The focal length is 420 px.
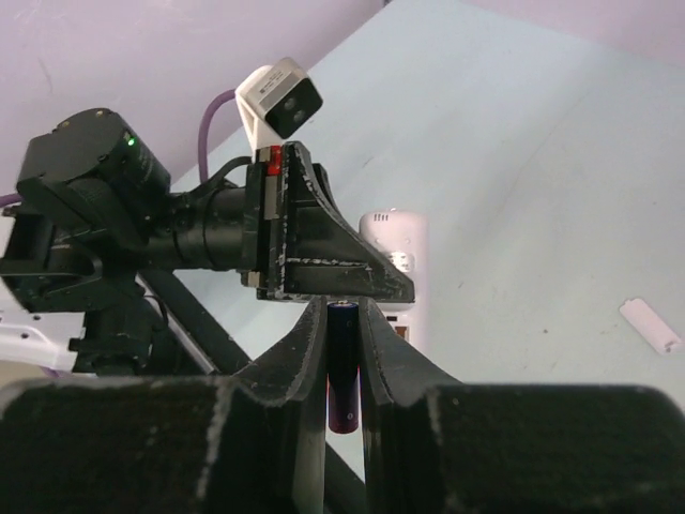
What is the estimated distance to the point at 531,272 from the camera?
48.9 cm

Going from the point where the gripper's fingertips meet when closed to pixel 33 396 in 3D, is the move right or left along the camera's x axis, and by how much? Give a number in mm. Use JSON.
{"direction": "left", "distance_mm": 25}

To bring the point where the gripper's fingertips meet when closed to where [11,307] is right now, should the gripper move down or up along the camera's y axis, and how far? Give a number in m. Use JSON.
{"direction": "down", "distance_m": 0.025}

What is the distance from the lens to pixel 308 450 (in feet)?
0.249

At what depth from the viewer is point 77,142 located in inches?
9.37

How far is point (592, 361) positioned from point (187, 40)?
27.04 inches

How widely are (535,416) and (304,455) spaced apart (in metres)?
0.047

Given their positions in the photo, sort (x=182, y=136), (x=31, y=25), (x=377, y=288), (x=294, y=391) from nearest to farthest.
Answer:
(x=294, y=391) < (x=377, y=288) < (x=31, y=25) < (x=182, y=136)

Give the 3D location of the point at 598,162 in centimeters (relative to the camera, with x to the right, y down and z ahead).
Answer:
(32.7, -12.7, 53.9)

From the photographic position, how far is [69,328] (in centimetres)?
39.1

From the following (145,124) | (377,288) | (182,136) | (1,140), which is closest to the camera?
(377,288)

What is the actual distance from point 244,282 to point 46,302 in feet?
0.518

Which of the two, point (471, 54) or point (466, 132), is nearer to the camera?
point (466, 132)

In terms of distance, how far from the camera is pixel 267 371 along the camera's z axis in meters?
0.083

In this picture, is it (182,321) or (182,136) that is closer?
(182,321)

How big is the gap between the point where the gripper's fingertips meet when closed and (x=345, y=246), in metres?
0.112

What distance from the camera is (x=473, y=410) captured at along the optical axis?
33 mm

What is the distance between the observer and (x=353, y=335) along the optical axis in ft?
0.430

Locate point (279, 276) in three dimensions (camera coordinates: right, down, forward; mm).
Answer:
(-40, 10, 251)

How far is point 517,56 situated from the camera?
0.659 m

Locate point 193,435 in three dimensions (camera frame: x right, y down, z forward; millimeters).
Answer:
(-12, 14, 32)

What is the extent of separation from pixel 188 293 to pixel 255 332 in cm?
12.5

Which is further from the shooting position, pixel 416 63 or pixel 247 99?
pixel 416 63

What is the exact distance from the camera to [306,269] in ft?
0.861

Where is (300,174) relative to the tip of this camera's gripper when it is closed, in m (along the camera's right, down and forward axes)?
(-0.028, -0.070, 0.112)

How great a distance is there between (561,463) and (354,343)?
4.01 inches

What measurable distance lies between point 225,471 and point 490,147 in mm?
615
